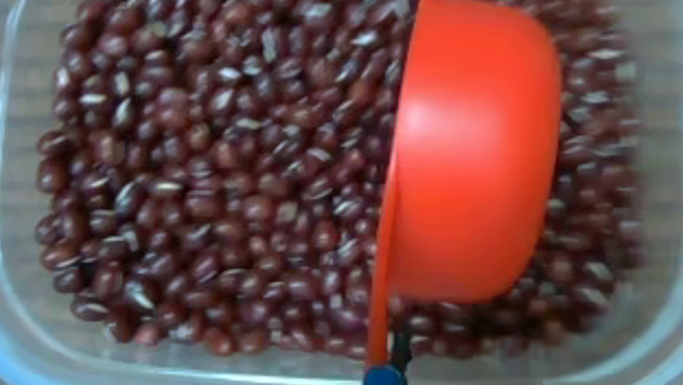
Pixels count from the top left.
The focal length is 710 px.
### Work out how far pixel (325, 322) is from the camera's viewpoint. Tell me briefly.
Depth: 161 mm.

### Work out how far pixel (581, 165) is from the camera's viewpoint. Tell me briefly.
Depth: 163 mm.

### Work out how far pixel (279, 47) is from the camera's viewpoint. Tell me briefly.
Depth: 168 mm.

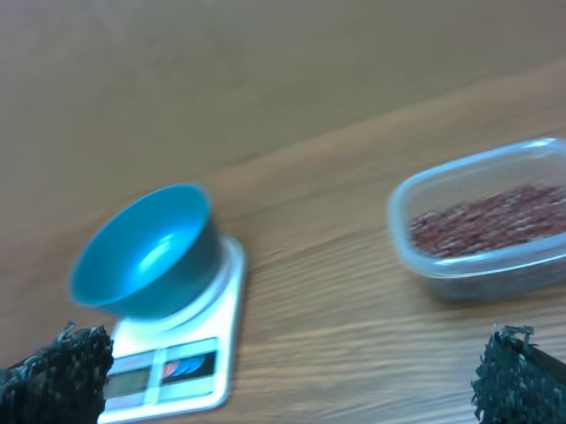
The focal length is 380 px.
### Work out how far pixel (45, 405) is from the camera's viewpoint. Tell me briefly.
Depth: 74 mm.

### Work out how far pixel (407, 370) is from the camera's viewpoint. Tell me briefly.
Depth: 299 mm.

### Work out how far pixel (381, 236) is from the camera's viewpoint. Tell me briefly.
Depth: 418 mm.

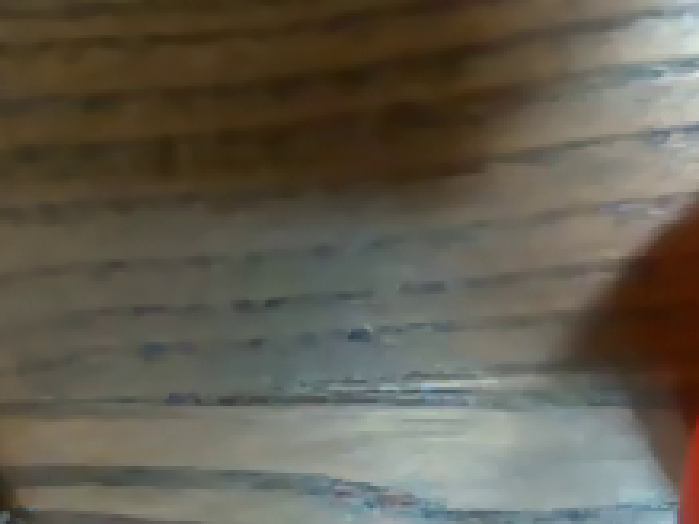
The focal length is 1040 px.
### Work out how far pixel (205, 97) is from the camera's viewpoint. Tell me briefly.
Depth: 86 mm.

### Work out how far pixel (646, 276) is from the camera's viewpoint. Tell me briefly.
Depth: 88 mm.

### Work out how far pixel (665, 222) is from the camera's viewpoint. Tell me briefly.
Depth: 85 mm.

